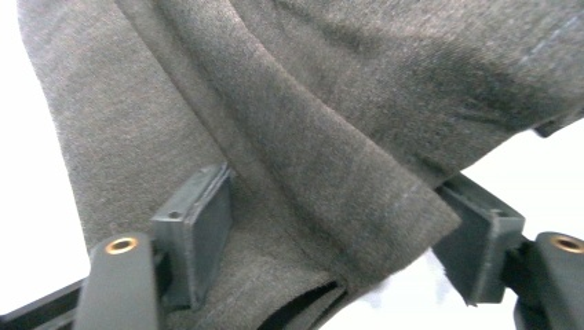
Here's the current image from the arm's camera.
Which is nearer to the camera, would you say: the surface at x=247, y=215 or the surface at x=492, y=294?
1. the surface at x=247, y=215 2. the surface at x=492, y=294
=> 2
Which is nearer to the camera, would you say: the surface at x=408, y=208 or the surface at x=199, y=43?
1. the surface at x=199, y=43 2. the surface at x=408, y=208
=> 2
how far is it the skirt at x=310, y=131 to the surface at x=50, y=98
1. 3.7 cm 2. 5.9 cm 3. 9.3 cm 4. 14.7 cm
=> 3
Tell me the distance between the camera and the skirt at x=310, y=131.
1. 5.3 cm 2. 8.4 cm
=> 2
